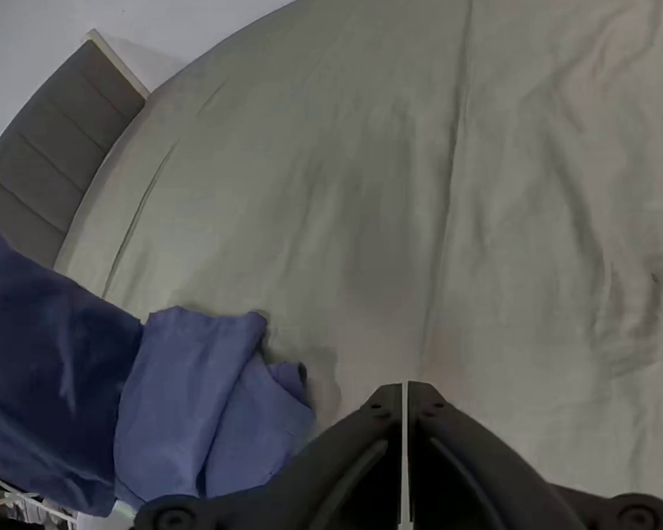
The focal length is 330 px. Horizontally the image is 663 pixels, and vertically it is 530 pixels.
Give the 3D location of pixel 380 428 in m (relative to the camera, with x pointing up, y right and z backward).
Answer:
(-0.043, 0.011, -0.080)

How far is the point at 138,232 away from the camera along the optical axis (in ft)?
1.463

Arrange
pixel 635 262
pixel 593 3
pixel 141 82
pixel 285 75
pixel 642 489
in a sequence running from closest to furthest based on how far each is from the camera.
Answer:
pixel 642 489 < pixel 635 262 < pixel 593 3 < pixel 285 75 < pixel 141 82

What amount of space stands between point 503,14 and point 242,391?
1.659 ft

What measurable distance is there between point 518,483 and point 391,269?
0.562 ft

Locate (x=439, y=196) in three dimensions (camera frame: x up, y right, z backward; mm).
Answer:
(49, 76, -222)

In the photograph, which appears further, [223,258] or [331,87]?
[331,87]

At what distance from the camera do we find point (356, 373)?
194 millimetres

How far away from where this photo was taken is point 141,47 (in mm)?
926

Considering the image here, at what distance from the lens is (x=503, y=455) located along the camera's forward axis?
5.8cm

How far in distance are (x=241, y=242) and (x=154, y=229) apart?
0.646 feet

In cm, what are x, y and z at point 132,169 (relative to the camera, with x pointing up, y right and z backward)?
(19.7, -44.0, -62.6)

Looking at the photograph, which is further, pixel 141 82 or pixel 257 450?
pixel 141 82

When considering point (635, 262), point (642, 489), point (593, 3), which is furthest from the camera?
point (593, 3)

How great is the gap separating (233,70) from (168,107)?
25.6 cm

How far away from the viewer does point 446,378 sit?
0.167 meters

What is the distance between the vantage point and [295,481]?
0.059 metres

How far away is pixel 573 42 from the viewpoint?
0.751 feet

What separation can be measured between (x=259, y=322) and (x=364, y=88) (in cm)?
27.1

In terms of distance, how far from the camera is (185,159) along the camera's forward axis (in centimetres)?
47.9

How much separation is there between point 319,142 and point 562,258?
251mm

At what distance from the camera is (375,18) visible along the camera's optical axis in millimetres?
440

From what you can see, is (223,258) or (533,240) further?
(223,258)
